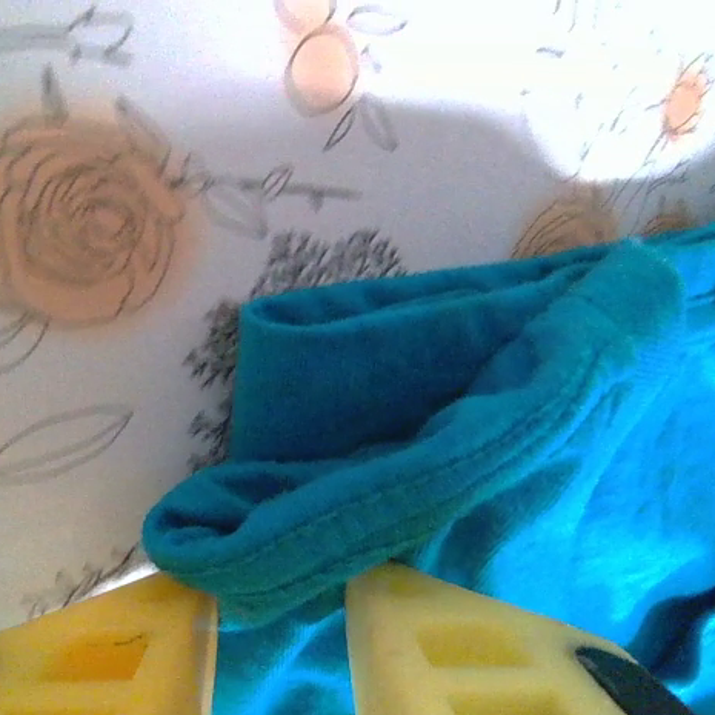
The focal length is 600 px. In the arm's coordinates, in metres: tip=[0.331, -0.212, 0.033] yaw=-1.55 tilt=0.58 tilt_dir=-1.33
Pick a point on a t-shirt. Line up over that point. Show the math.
T-shirt: at (420, 446)
Where the gripper would land: (282, 589)
Error right in the image ≈ 0.016 m
Error up in the image ≈ 0.025 m
Image right, in the arm's axes = (cos(yaw), sin(yaw)) = (cos(-1.55), sin(-1.55)) = (0.021, -1.000)
Image up, in the arm's axes = (-sin(yaw), cos(yaw)) = (1.000, 0.021)
Move = error right × image right + error up × image up = 0.016 × (0.021, -1.000) + 0.025 × (1.000, 0.021) = (0.025, -0.015) m
New position = tip + move = (0.331, -0.212) + (0.025, -0.015) = (0.356, -0.227) m
Length of the move = √(0.025² + (-0.015)²) = 0.029 m
Lined up before the move (within 0.02 m)? 0.029 ≥ 0.02, so no
